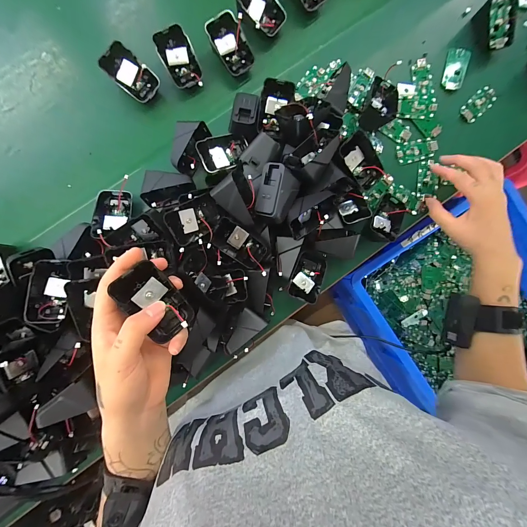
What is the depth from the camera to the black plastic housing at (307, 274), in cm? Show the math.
Edge pixels: (313, 251), (301, 300)
Physical span across the line of sight ≈ 7.1 cm
Span in pixels = √((313 - 301)² + (300 - 251)²) = 50 px
Focal length ≈ 270 px
Distance = focal length · physical span / span in pixels = 270 · 7.1 / 50 = 38.3 cm
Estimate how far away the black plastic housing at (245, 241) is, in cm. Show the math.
Edge pixels: (215, 228), (271, 264)
Physical span across the line of sight ≈ 8.5 cm
Span in pixels = √((271 - 215)² + (264 - 228)²) = 67 px
Distance = focal length · physical span / span in pixels = 270 · 8.5 / 67 = 34.3 cm
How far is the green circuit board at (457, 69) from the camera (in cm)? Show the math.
Edge pixels: (461, 48), (450, 91)
Physical span across the line of sight ≈ 6.8 cm
Span in pixels = √((461 - 450)² + (91 - 48)²) = 44 px
Distance = focal length · physical span / span in pixels = 270 · 6.8 / 44 = 41.7 cm
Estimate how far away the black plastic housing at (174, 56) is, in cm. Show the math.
Edge pixels: (170, 25), (200, 87)
Physical span across the line of sight ≈ 9.5 cm
Span in pixels = √((200 - 170)² + (87 - 25)²) = 69 px
Distance = focal length · physical span / span in pixels = 270 · 9.5 / 69 = 37.2 cm
